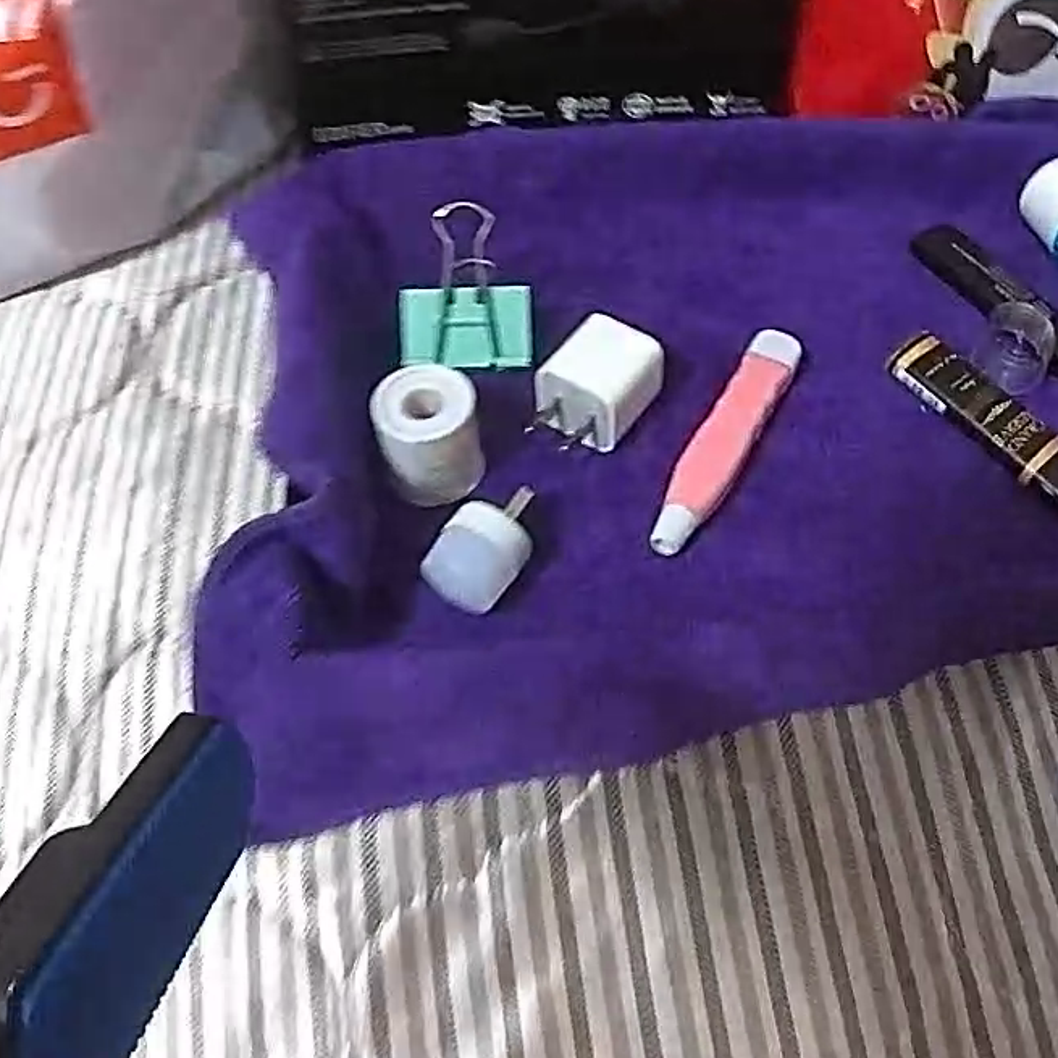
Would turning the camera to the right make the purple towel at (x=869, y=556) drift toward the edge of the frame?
no

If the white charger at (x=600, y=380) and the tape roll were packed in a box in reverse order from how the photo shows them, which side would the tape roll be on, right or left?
right

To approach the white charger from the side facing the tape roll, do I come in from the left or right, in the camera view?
left

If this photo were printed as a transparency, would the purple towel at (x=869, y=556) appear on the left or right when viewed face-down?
left

